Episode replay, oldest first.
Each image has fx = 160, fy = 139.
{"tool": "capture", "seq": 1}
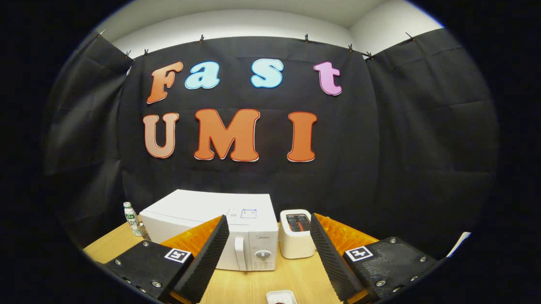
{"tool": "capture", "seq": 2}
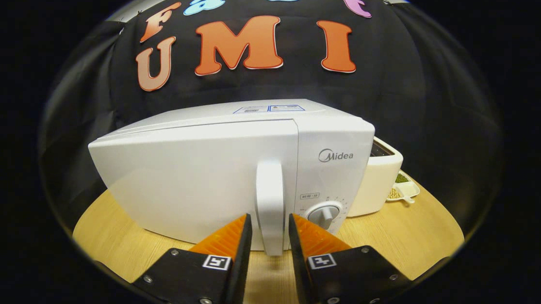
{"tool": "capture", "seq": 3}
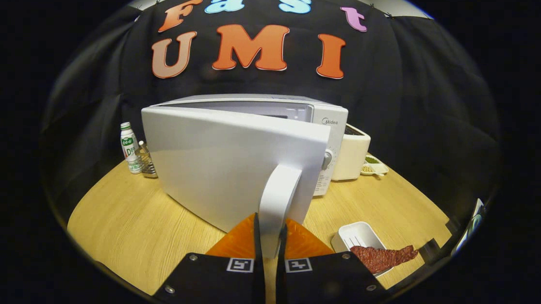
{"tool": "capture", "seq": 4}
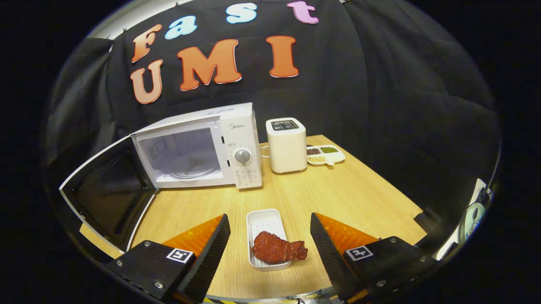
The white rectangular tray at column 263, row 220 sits 0.309 meters from the camera.
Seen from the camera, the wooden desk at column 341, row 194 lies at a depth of 0.386 meters.
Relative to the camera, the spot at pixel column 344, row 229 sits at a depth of 0.101 meters.
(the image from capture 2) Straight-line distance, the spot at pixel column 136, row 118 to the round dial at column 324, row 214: 0.966 meters.
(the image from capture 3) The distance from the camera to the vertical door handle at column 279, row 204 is 0.111 meters.
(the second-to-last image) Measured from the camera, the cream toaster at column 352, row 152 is 0.397 meters away.
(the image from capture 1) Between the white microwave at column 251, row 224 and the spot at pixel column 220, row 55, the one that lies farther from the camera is the spot at pixel column 220, row 55.
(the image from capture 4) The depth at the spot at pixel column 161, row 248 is 0.061 meters.
